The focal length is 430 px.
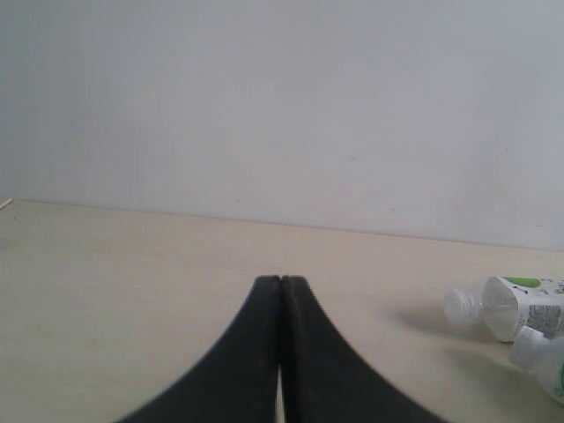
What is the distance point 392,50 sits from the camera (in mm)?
617

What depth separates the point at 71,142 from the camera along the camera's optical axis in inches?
25.81

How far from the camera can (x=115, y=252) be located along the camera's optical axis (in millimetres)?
581

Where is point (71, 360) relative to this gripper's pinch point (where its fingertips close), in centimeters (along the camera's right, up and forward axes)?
(-19.1, -12.2, 27.9)

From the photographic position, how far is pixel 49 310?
1.506ft

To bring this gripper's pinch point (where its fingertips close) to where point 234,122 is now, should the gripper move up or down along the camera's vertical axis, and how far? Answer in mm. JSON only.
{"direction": "up", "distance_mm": 136}

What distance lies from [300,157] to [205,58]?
0.660ft

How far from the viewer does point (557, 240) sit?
29.67 inches

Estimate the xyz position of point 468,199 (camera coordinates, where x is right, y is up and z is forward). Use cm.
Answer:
(30.9, -1.2, 71.7)

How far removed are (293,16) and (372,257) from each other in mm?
364

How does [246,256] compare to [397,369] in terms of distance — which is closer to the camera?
[397,369]

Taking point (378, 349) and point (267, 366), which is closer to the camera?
point (267, 366)

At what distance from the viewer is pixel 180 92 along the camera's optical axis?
63.1 cm

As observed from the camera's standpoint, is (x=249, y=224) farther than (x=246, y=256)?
Yes

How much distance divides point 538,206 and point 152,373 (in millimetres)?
651

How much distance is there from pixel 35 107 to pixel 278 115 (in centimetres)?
35.1

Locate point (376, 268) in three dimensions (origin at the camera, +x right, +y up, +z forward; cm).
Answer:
(13.8, -10.9, 62.2)

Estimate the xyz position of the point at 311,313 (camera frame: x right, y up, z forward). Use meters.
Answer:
(0.007, -0.026, 0.094)

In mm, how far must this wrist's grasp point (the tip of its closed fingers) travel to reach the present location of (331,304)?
424

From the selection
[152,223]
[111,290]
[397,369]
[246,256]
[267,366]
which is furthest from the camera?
[152,223]

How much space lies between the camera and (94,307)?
472mm

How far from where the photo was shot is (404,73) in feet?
2.068

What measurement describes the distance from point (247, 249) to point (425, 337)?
266 mm

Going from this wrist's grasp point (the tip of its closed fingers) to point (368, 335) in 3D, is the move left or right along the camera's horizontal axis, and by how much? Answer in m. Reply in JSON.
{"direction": "right", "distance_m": 0.096}

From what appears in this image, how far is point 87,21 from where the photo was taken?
0.589m

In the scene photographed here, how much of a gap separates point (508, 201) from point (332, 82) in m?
0.359

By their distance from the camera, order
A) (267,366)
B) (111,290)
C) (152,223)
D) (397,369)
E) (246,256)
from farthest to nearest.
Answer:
(152,223) → (246,256) → (111,290) → (397,369) → (267,366)
